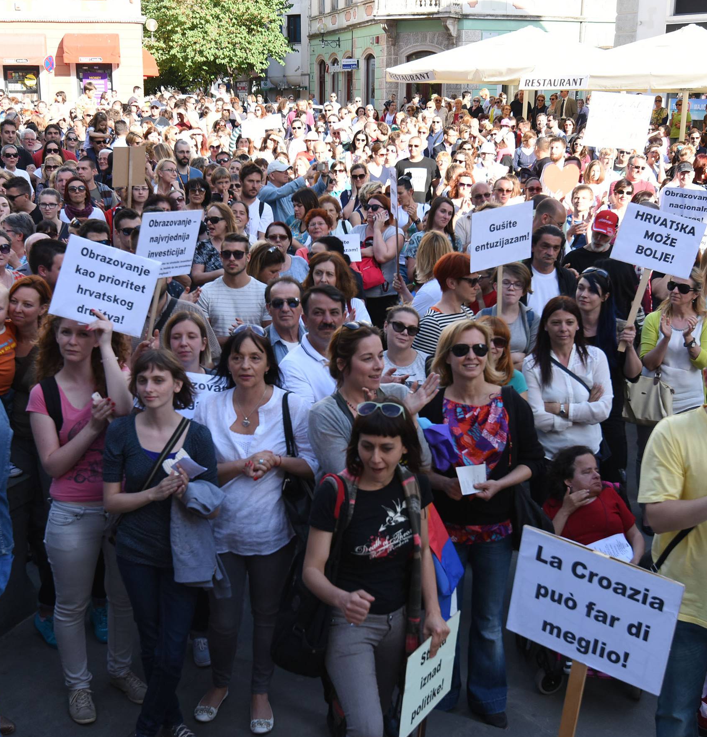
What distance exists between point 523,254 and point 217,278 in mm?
2199

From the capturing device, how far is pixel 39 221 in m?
8.84

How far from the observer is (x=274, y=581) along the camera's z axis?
13.9 ft

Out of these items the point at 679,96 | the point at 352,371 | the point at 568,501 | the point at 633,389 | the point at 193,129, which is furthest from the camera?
the point at 679,96

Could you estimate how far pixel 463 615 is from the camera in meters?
5.35

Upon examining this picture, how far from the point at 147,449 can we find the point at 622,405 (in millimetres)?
3306

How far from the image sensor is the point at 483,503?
13.9 feet

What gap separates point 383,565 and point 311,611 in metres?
0.32

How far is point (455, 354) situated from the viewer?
4264 mm

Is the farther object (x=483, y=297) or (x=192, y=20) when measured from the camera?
(x=192, y=20)

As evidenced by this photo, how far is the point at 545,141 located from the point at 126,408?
11.2 metres

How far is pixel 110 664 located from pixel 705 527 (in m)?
2.79

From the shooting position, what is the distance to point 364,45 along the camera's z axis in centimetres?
5060

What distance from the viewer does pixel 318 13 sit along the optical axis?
194 ft

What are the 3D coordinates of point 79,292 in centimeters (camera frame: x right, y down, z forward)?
(-126, -35, 433)

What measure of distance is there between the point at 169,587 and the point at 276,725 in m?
0.92

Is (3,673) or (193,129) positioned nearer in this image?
(3,673)

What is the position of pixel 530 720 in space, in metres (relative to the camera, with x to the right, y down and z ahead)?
(0.85, 1.68, 4.50)

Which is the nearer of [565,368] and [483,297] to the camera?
[565,368]

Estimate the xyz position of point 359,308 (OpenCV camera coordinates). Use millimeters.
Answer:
(37, -391, 6164)

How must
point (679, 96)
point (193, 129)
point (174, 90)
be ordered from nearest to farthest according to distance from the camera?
point (193, 129) < point (679, 96) < point (174, 90)

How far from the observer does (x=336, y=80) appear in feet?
186

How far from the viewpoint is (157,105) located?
25.4m
